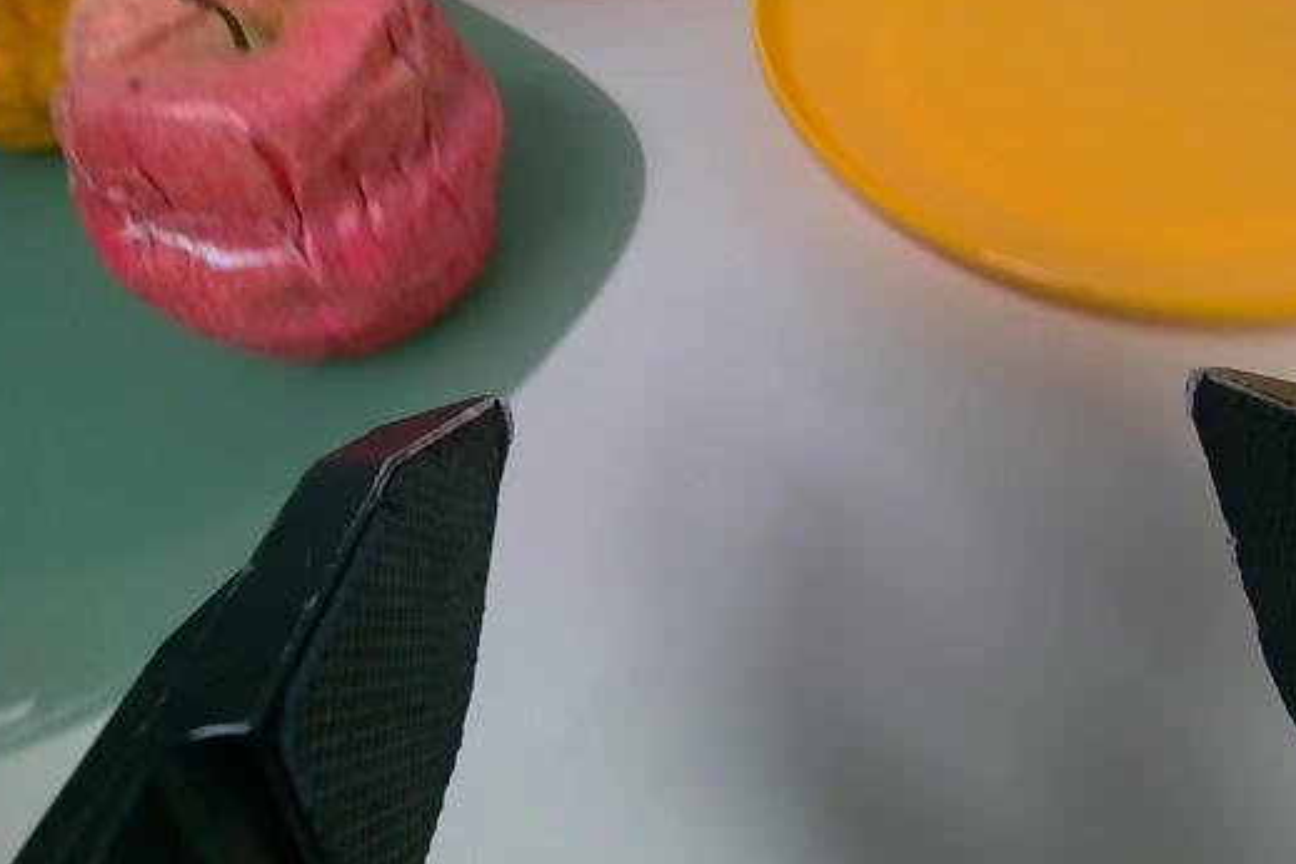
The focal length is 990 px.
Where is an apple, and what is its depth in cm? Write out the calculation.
Pixel: (278, 128)
Opposite edges: (76, 198), (491, 77)
Span in the image = sqrt((491 - 76)^2 + (198 - 77)^2) = 432 px
True span ≈ 7.4 cm
Distance = focal length * true span / span in the image = 990 * 7.4 / 432 = 17.0 cm
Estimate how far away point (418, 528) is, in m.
0.08
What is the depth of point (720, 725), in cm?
16.1
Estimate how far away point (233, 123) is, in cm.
15.8
